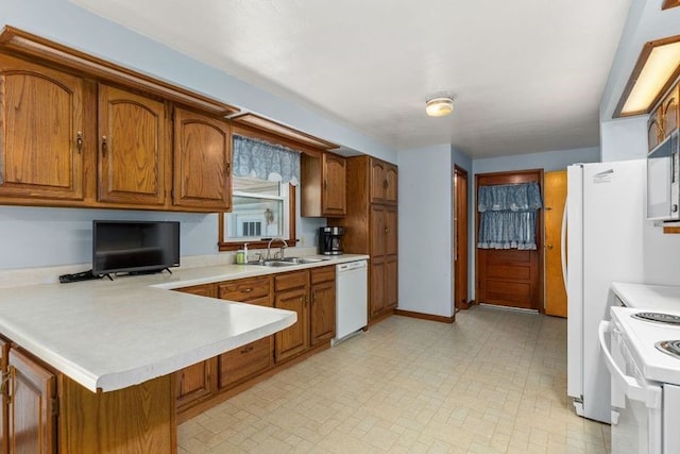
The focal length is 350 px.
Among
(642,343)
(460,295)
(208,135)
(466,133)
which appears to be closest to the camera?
(642,343)

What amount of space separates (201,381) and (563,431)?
91.1 inches

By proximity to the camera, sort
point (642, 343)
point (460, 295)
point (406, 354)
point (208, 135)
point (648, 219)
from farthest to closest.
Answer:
1. point (460, 295)
2. point (406, 354)
3. point (208, 135)
4. point (648, 219)
5. point (642, 343)

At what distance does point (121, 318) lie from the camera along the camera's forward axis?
1265mm

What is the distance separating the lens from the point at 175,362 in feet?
2.96

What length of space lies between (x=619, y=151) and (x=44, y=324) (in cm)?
381

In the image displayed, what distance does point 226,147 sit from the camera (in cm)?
276

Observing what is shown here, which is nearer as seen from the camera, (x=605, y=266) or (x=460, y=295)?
(x=605, y=266)

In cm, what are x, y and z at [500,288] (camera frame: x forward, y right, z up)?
(549, 255, -97)

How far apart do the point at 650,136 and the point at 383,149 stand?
8.83 ft

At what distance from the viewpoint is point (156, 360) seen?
0.87m

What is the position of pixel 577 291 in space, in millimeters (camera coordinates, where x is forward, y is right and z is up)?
(2318, 1585, -433)

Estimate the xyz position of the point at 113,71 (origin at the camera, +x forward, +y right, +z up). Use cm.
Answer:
(193, -126, 86)

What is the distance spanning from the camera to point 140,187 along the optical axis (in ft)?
7.23

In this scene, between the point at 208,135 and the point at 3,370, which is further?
the point at 208,135

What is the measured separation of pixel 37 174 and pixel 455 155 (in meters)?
4.41

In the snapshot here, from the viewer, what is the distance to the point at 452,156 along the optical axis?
4.62 metres

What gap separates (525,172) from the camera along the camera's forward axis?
5.22 m

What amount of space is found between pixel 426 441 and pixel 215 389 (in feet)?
4.70

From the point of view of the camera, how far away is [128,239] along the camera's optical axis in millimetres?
2342

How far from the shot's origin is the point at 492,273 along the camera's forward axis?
556cm

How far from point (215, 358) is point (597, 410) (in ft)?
8.33

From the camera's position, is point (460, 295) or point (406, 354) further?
point (460, 295)
